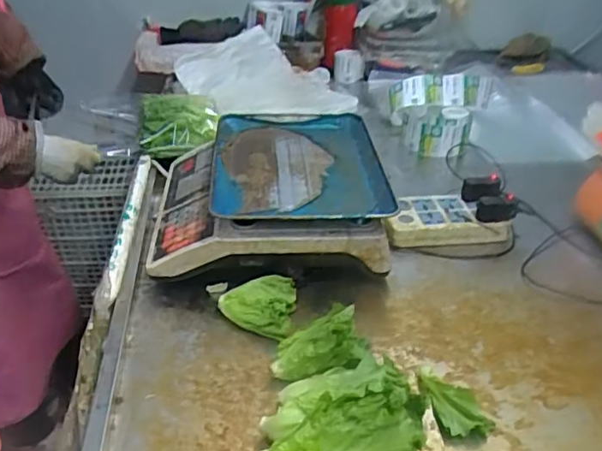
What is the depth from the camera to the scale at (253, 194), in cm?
83.7
